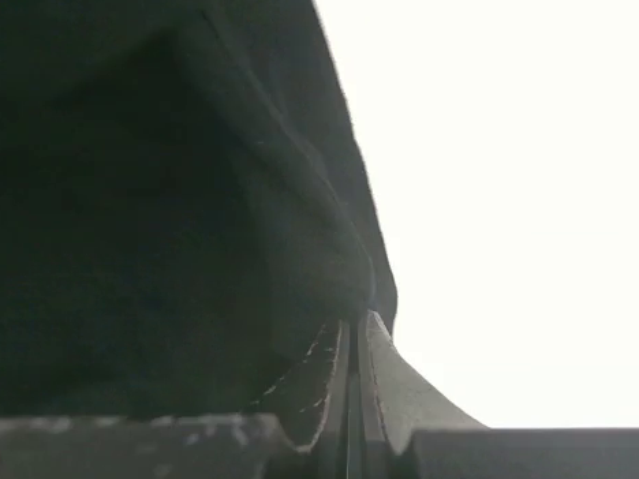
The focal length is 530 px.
distance camera the black cloth at (124, 198)
A) 18.4 cm
B) 9.3 cm
C) 36.6 cm

A) 18.4 cm

please estimate depth for pixel (122, 303)
A) 19.1 cm
B) 28.7 cm

A) 19.1 cm

I'd like to know which is nearer the camera: pixel (417, 103) or pixel (418, 395).
A) pixel (417, 103)
B) pixel (418, 395)

B) pixel (418, 395)

camera to pixel (239, 17) distance pls
A) 77.1 cm
B) 18.1 cm
C) 8.8 cm
D) 37.4 cm

B) 18.1 cm

What depth would a depth sensor at the camera report for pixel (90, 83)?
A) 31.3 cm
B) 17.0 cm

B) 17.0 cm

Depth to pixel (305, 55), please.
A) 31.2 cm
B) 19.7 cm
C) 49.3 cm

B) 19.7 cm

